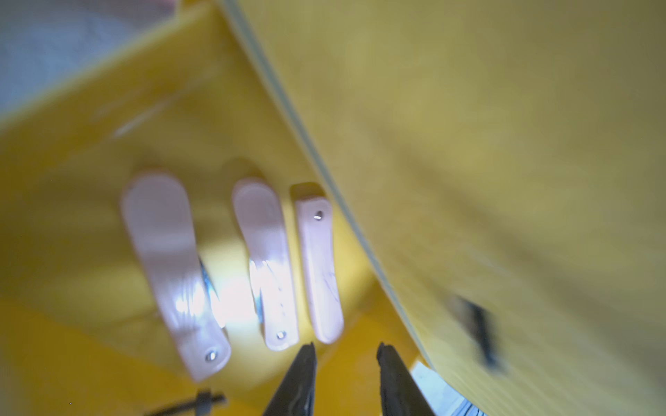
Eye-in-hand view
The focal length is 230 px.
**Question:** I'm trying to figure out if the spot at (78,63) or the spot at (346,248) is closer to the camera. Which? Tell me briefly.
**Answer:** The spot at (78,63).

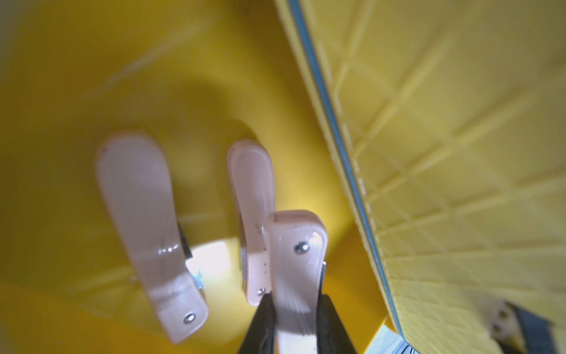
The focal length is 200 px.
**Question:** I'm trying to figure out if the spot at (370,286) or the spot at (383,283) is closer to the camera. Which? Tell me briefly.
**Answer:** The spot at (383,283).

